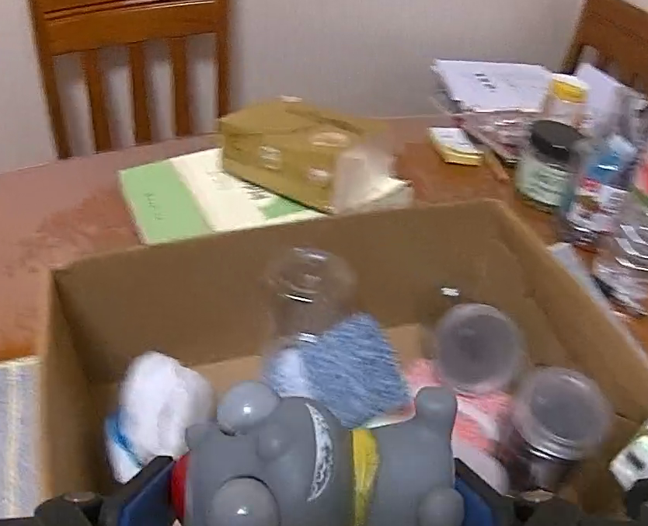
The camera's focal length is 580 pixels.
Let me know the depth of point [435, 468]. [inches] 4.6 in or so.
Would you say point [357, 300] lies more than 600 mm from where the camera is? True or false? false
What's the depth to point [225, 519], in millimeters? Estimated at 104 mm.
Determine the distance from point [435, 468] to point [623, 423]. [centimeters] They're about 21.7 cm apart.
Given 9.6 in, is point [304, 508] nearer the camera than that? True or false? true
